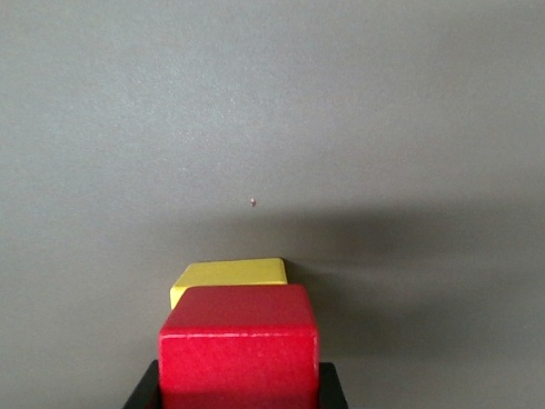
Camera-to-point (x=511, y=65) range? Roughly is fine.

approx. 22 centimetres

Work out how far point (x=154, y=6) is from the camera's viewpoint. Roughly is fine.

approx. 21 centimetres

the depth at point (x=449, y=181)? Roughly is fine.

approx. 23 centimetres

Compute the depth of point (x=352, y=49) in camera coordinates. Roughly is fine.

approx. 22 centimetres

Guess how far point (x=432, y=92) is from the lens. Roughly is fine.

approx. 22 centimetres

the depth at point (x=139, y=123)? Roughly is fine.

approx. 22 centimetres

